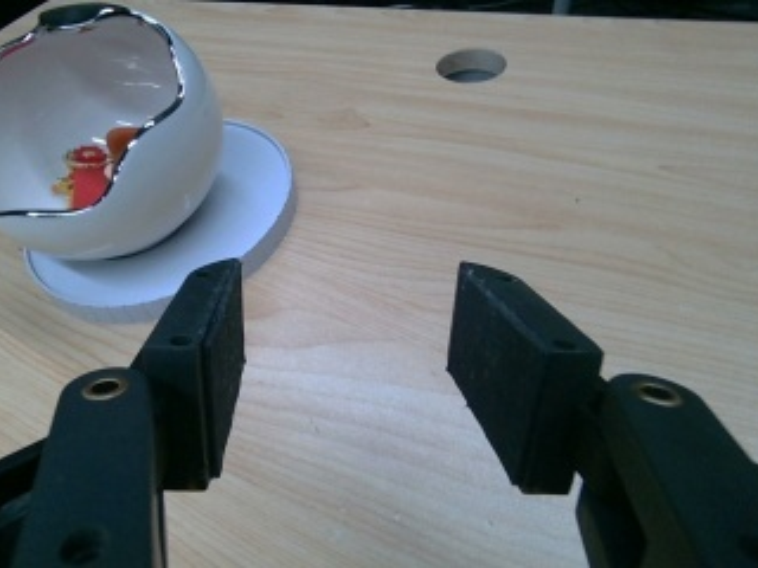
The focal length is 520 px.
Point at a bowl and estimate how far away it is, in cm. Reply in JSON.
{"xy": [84, 136], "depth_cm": 31.8}
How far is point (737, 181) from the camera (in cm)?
26.6
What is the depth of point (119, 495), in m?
0.051
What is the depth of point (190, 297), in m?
0.089
